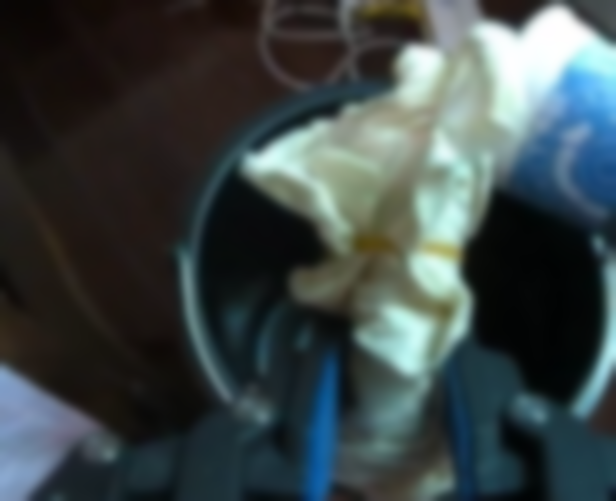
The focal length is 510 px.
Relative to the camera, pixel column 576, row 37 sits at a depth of 13 cm.
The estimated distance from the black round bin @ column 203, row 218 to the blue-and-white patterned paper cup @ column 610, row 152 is 19 cm.
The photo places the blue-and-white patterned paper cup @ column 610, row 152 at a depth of 13 cm.
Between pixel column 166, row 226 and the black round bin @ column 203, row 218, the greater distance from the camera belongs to pixel column 166, row 226.
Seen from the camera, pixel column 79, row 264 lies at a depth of 49 cm.
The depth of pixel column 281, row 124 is 28 cm.
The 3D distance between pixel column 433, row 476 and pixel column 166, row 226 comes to 45 cm.
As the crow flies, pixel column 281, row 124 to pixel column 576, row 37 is 18 cm.
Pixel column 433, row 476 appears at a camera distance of 11 cm.
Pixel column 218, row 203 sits 27 cm from the camera.
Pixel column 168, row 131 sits 56 cm from the camera.
